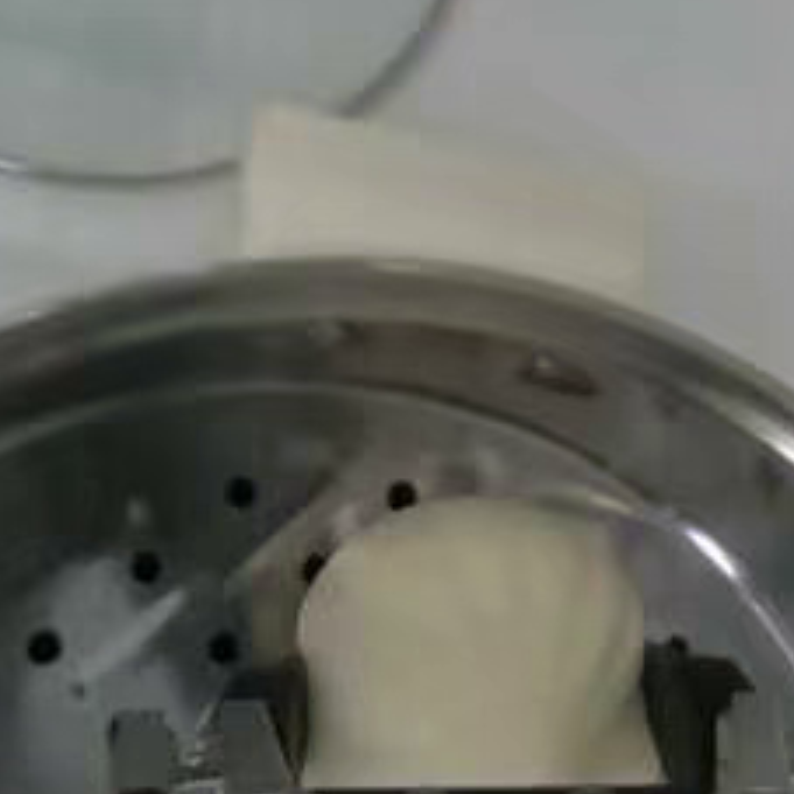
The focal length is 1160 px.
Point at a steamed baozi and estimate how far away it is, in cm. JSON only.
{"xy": [466, 655], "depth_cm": 22.5}
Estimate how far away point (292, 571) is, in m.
0.243
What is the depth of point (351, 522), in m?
0.247
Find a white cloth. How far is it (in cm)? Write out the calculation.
Position in the image: (438, 201)
Opposite edges: (239, 178), (642, 228)
Size in pixels = sqrt((642 - 239)**2 + (228 - 178)**2) = 406 px
Actual size ~ 7.7 cm
Depth = focal length * actual size / size in pixels = 1160 * 7.7 / 406 = 22.0 cm
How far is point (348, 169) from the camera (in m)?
0.204
